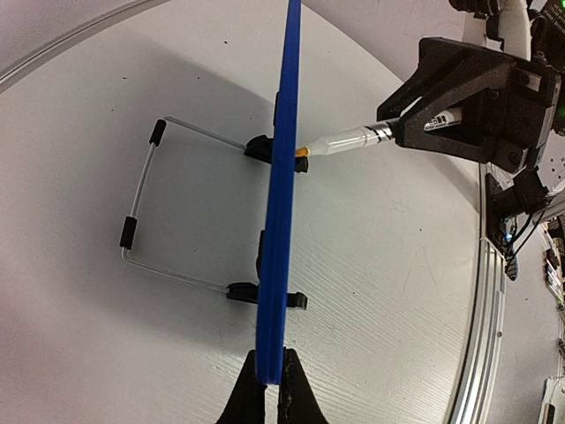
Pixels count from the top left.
Question: Distance from camera to the surface at <96, 117>: does it exceed 100 millimeters?
(A) Yes (B) No
Answer: A

Question: Give an estimate of the distance between the surface at <465, 113> and the surface at <327, 69>.
(A) 223 millimeters (B) 134 millimeters (C) 615 millimeters (D) 371 millimeters
Answer: D

Question: Identify the one closer to the camera: the surface at <433, 387> or the surface at <465, 113>.
(A) the surface at <433, 387> (B) the surface at <465, 113>
Answer: B

Question: For the log: distance between the surface at <22, 176> and the surface at <433, 387>?
(A) 530 millimeters (B) 256 millimeters
Answer: A

Question: Quick one: depth of the surface at <305, 256>?
(A) 550 millimeters (B) 309 millimeters
Answer: B

Question: How far from the camera would you say the surface at <22, 176> is?
(A) 888 millimeters (B) 435 millimeters (C) 213 millimeters
Answer: C

Question: Guess how far the surface at <327, 69> is from the lens.
(A) 266 millimeters (B) 474 millimeters (C) 149 millimeters
Answer: B

